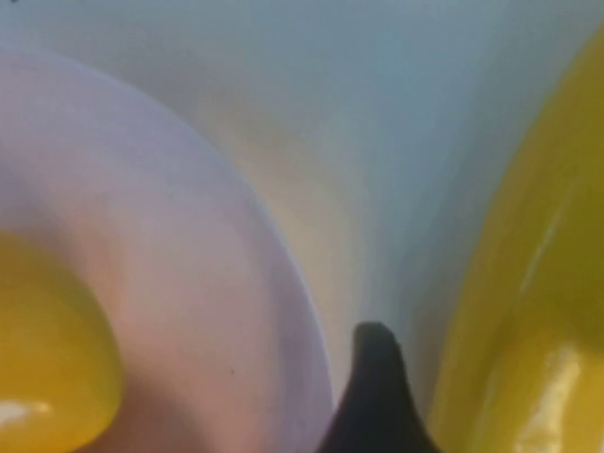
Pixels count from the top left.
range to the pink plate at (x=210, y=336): 19.1 cm
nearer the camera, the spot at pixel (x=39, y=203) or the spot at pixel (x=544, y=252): the spot at pixel (x=544, y=252)
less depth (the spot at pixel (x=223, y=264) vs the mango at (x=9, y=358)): the mango at (x=9, y=358)
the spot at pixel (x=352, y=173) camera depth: 18.8 cm
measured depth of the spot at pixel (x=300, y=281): 18.2 cm
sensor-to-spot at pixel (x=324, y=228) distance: 18.9 cm
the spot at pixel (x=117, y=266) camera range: 19.2 cm
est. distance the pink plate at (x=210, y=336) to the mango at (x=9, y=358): 5.7 cm
